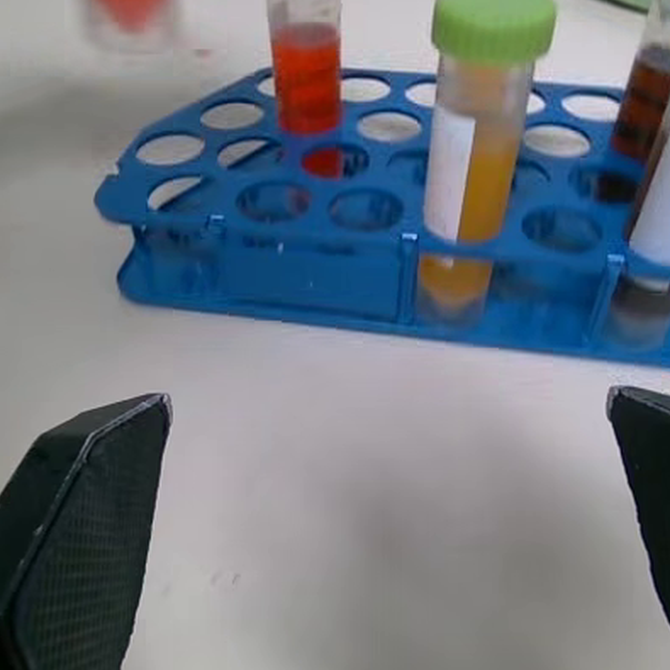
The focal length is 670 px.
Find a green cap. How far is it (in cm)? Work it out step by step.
Pixel: (492, 19)
Edges: (433, 21), (555, 21)
Size in the image = 555 − 433 = 122 px
Physical size ≈ 3.2 cm
Distance from the camera = focal length × physical size ÷ size in the image = 670 × 3.2 ÷ 122 = 17.6 cm
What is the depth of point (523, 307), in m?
0.26
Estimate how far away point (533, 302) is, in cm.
25.7
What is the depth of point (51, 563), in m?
0.06
